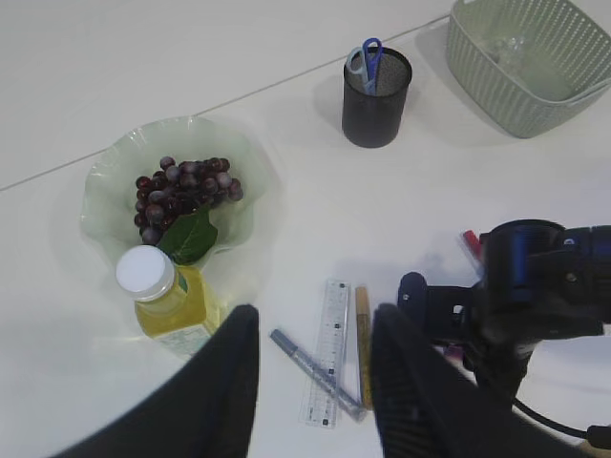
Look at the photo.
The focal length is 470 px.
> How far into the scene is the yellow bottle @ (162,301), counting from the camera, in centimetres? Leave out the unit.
37.4
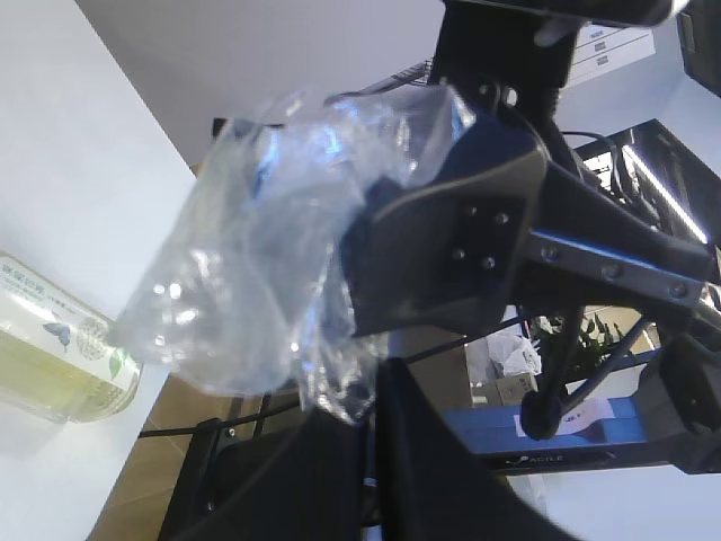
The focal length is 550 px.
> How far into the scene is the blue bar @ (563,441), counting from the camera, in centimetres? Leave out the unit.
46.9
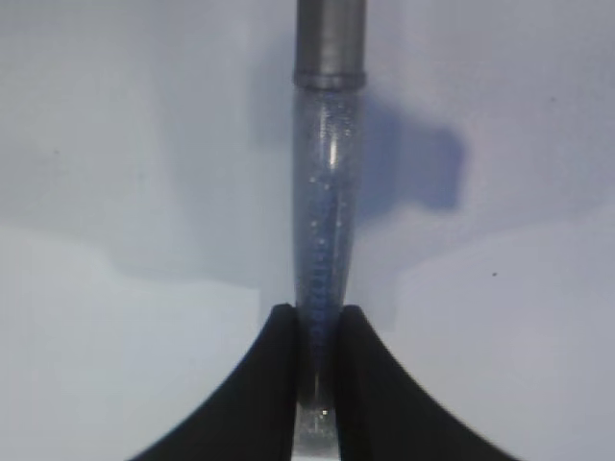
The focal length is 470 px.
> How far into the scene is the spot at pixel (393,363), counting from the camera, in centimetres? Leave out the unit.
8.9
